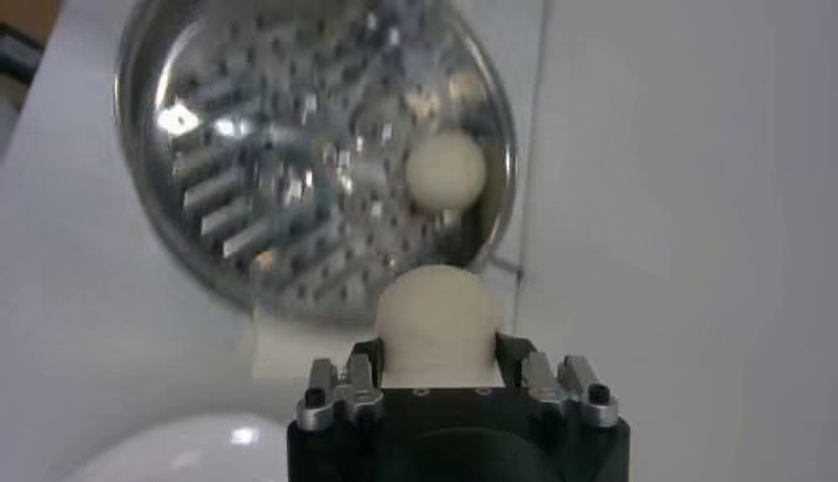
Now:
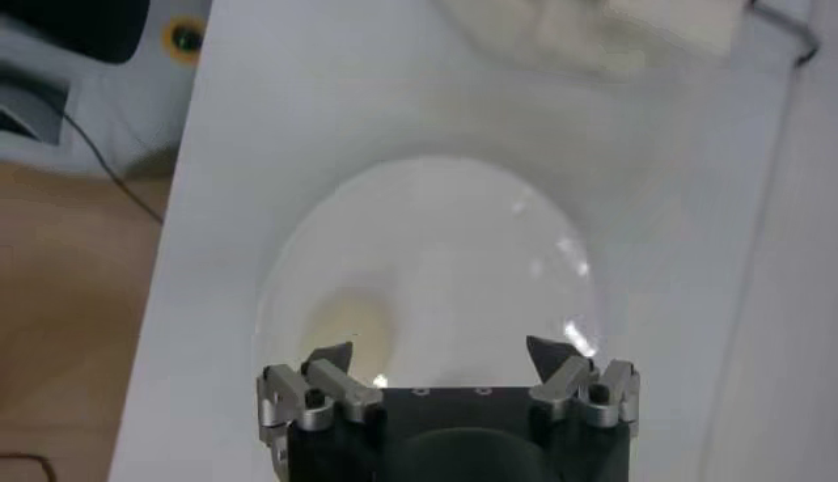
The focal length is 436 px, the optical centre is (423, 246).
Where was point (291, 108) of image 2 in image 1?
[30, 386]
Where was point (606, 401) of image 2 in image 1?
on the gripper
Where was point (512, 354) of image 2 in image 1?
out of view
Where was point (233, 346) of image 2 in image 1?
out of view
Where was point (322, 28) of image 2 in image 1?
[72, 305]
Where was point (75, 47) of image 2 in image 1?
out of view
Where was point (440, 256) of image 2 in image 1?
out of view
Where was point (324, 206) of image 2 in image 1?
out of view
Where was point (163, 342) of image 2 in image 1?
out of view
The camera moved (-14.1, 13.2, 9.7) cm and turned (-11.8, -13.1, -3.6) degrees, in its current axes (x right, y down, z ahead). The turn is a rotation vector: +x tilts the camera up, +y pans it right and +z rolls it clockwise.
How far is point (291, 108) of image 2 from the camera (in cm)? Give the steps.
Same point in image 1: (30, 386)
Lens distortion: small
With the camera's turn undone = (30, 386) rotated by (11.8, 13.1, 3.6) degrees = (188, 261)
Parallax in y = 261 - 108 = 153 px
Pixels from centre = 261 - 246 = 15 px
Depth = (focal length * move down - pixels from centre * move ahead) / parallax = (436 * 13.2 - 15 * 9.7) / 153 = (5755.2 - 145.5) / 153 = 5609.7 / 153 = 36.7 cm
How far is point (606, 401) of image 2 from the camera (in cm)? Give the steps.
Same point in image 1: it moves with the camera, so can't triangulate
Depth by eye ≈ 15.2 cm
